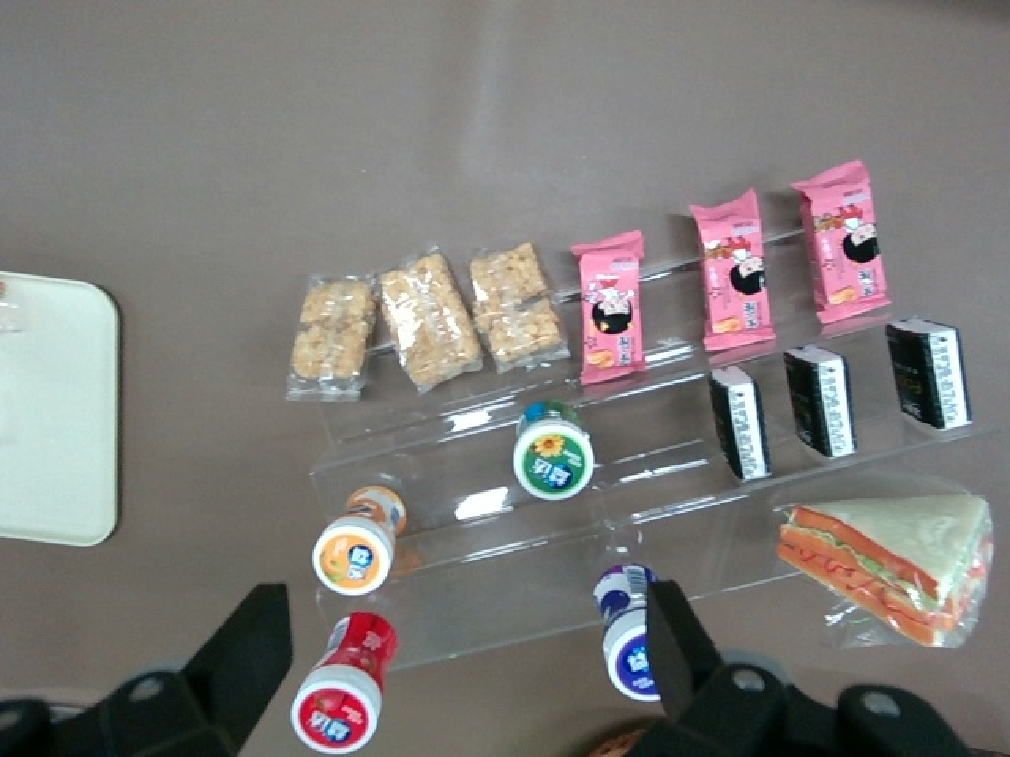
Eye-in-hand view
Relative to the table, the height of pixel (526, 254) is 0.9 inches.
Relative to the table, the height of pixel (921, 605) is 9.3 inches.
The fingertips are 16.8 inches off the table.
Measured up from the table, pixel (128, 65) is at 0.0 inches.
